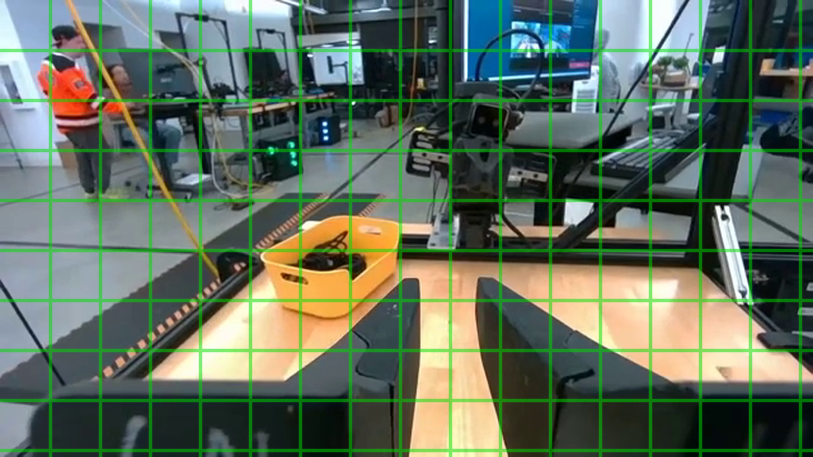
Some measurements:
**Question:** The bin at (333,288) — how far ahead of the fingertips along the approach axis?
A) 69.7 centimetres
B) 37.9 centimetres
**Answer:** B

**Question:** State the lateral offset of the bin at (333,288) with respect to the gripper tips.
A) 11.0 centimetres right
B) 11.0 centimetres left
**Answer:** B

